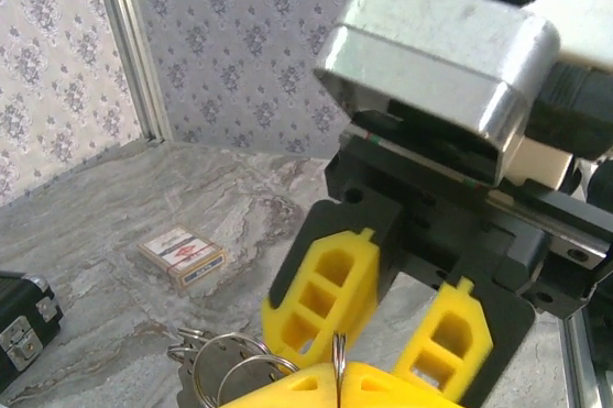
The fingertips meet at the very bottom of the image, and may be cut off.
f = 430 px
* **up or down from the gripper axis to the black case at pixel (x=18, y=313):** Down.
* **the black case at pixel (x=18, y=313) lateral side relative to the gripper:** Left.
